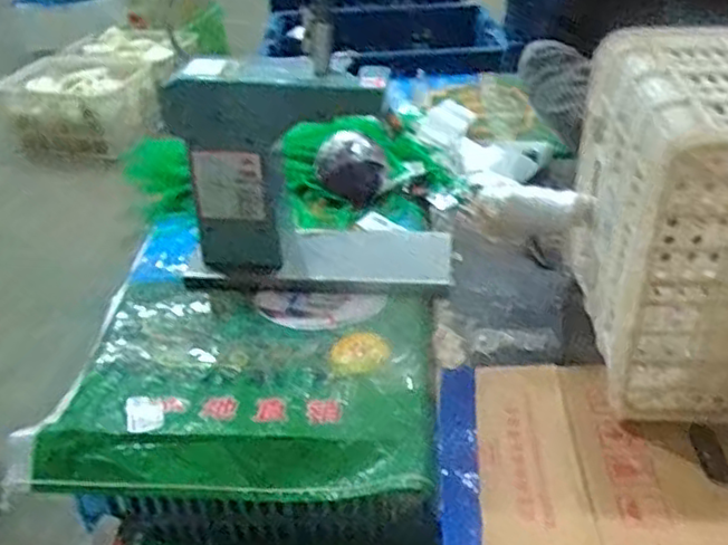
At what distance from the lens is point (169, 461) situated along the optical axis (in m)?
0.84

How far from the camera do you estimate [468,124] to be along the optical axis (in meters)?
1.52

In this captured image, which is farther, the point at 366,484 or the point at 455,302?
the point at 455,302

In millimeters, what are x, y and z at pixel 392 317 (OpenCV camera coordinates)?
(38, 61, 1022)

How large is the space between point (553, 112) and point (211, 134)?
0.59 metres

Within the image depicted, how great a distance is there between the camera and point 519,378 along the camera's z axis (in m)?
0.92

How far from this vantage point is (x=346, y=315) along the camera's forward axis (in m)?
1.02

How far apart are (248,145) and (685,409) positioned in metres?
0.66

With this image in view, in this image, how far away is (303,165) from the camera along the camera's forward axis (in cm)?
134.3

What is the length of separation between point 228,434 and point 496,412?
302 mm

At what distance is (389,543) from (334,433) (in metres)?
0.17

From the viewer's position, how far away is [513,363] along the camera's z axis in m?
0.94

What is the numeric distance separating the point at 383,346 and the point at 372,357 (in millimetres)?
24

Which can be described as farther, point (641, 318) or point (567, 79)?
point (567, 79)

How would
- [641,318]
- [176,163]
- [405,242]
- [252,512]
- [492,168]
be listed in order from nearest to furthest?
1. [641,318]
2. [252,512]
3. [405,242]
4. [492,168]
5. [176,163]

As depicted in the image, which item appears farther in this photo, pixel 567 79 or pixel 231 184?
pixel 567 79

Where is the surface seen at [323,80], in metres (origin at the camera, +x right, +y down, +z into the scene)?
(-0.058, -0.273, 1.077)

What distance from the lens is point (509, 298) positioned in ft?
3.44

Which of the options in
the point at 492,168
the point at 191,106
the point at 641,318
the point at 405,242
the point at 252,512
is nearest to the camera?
the point at 641,318

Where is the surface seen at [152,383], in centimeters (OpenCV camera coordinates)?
(-26.8, 14.1, 95.8)

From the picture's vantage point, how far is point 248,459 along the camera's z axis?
84.7cm

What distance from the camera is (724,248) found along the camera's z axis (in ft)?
2.42

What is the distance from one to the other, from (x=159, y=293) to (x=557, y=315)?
587 millimetres
